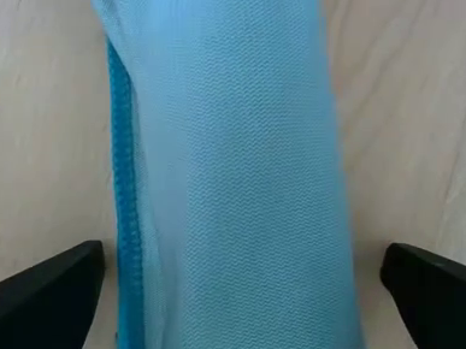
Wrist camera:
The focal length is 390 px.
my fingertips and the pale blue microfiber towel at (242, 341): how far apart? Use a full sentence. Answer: From the fingertips, the distance to the pale blue microfiber towel comes to 21 mm.
